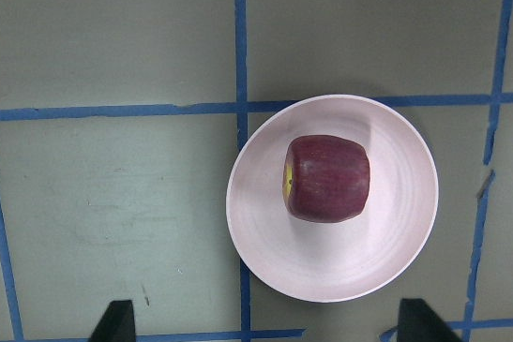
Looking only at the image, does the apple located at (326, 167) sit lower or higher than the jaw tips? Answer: higher
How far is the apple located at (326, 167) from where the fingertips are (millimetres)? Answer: 207
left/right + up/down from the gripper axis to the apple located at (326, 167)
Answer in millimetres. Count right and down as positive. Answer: (57, -28)
